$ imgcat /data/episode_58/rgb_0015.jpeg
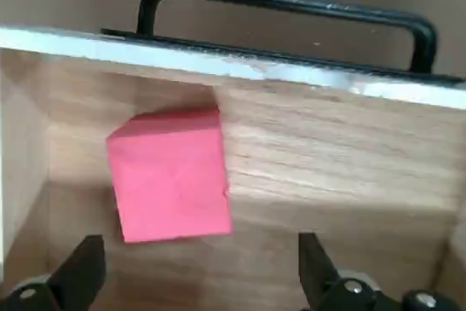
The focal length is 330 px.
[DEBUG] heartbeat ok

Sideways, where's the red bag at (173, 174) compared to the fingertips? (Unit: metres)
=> left by 0.016
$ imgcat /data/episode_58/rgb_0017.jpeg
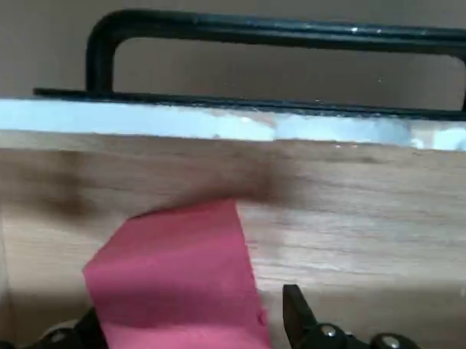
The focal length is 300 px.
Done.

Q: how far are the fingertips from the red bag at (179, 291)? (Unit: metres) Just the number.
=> 0.048
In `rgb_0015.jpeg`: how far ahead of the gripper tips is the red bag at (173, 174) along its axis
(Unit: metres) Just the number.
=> 0.011
